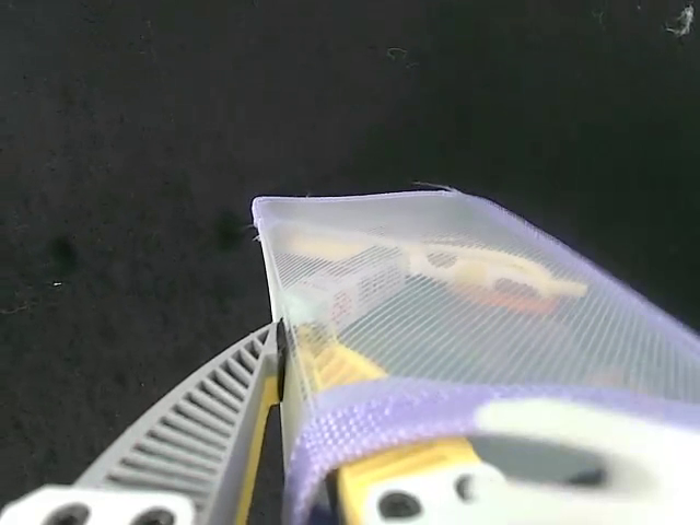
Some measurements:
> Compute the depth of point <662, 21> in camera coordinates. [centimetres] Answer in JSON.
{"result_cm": 34.7}
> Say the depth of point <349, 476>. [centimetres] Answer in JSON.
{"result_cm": 8.2}
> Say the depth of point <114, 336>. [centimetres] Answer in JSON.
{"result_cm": 30.8}
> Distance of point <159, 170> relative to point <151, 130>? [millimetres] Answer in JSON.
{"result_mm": 28}
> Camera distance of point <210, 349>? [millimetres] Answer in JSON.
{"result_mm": 301}
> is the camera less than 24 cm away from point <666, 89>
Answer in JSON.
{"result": false}
